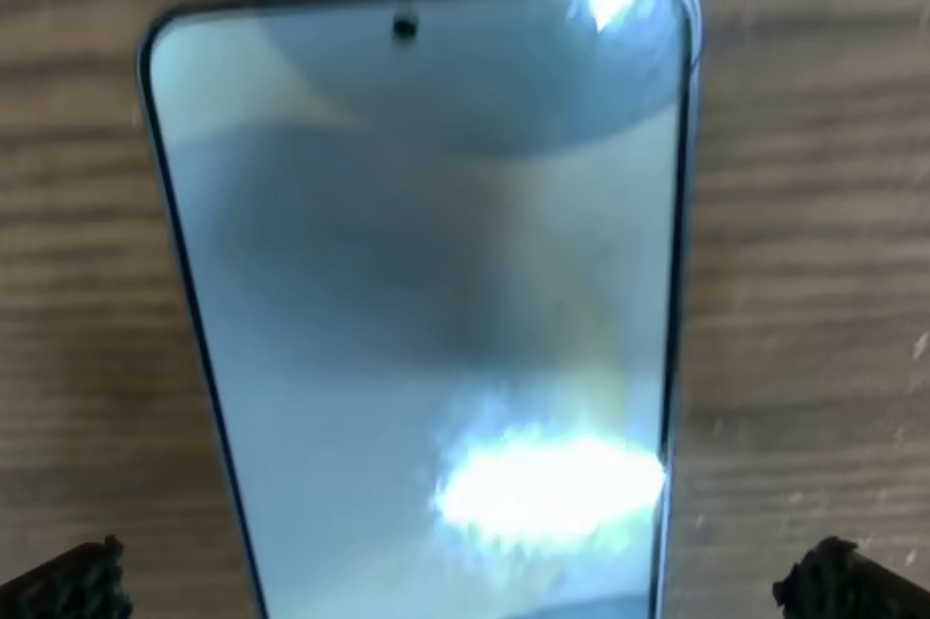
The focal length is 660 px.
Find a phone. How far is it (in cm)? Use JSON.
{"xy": [424, 144], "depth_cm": 9.4}
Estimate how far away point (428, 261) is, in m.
0.10
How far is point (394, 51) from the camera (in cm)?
8.9
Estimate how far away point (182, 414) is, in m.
0.12
